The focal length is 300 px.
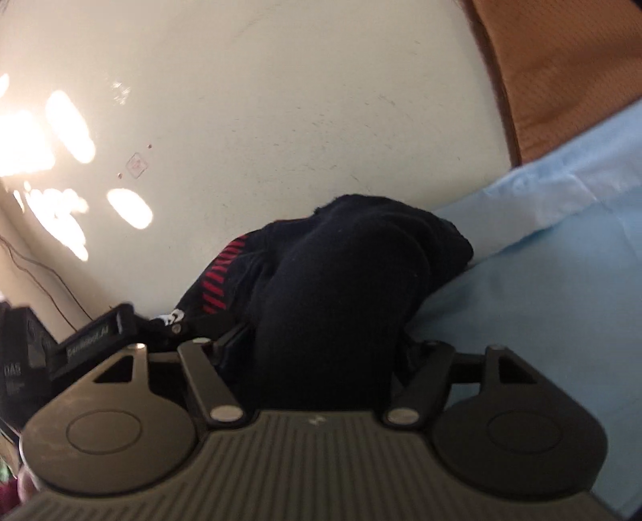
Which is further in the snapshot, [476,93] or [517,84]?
[476,93]

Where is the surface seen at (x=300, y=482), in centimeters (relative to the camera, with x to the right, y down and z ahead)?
(-0.3, 3.7, 4.0)

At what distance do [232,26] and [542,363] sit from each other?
34.2cm

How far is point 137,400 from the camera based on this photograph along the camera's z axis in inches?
2.20

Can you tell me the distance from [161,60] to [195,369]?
0.326 m

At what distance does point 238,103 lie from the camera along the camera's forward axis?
10.34 inches

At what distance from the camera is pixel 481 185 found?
259mm

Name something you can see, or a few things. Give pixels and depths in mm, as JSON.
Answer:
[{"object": "blue sheet", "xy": [542, 301], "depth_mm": 126}]

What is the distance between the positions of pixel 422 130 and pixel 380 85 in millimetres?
56

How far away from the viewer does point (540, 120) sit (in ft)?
0.607

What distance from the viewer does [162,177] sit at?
0.340 metres

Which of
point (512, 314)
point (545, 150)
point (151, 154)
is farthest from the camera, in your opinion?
point (151, 154)

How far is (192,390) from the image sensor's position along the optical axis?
6.5 cm

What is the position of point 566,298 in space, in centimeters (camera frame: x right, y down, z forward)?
(13.1, 2.0, 11.6)

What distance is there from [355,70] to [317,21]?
0.189ft

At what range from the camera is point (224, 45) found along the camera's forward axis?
22.3 cm

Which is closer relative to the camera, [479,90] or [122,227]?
[479,90]

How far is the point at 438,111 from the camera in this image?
0.228 meters
